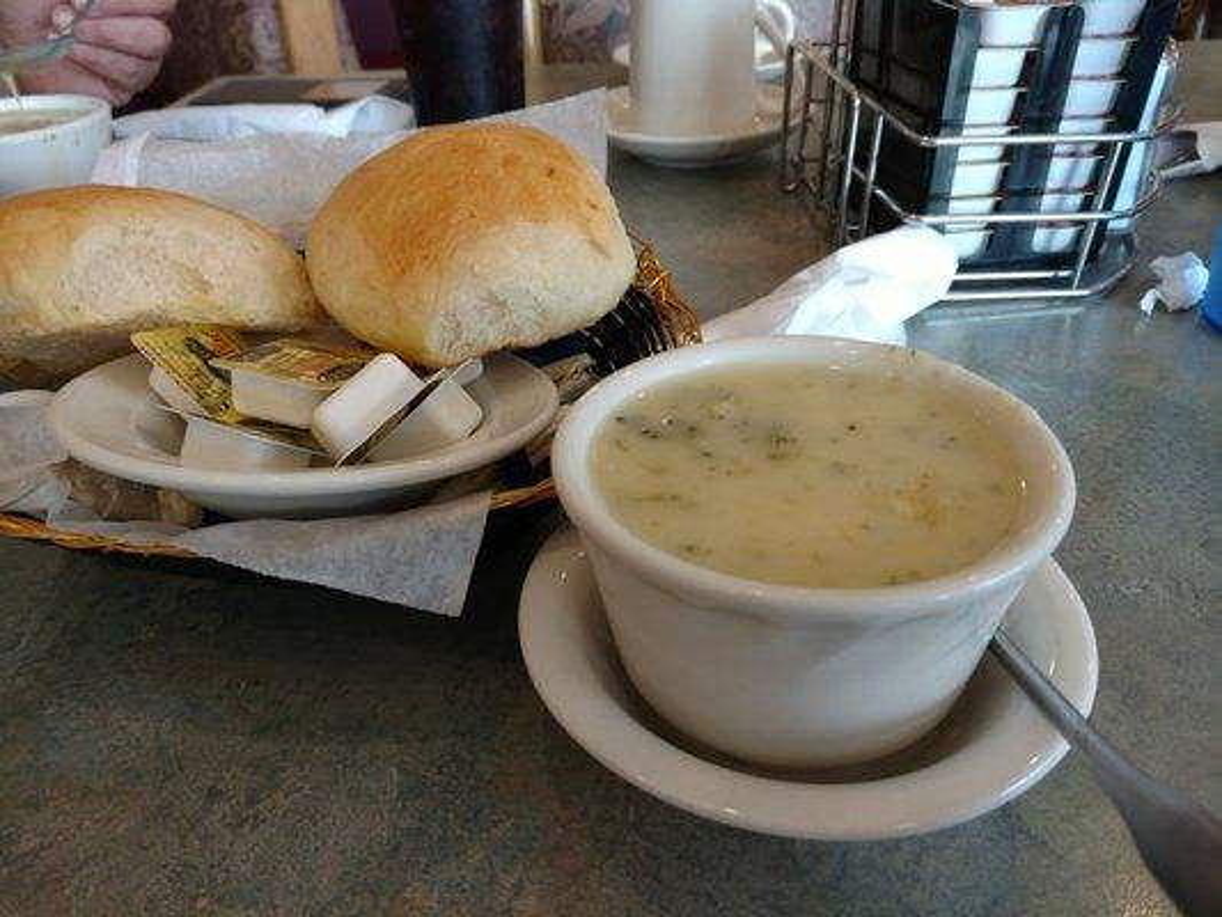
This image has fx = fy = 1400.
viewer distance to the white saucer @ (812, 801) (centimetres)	30.6
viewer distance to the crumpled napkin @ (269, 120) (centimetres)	70.7
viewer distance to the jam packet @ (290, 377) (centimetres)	40.6
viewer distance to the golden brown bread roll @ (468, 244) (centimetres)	42.0
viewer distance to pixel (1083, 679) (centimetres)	33.5
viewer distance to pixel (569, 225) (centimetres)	43.5
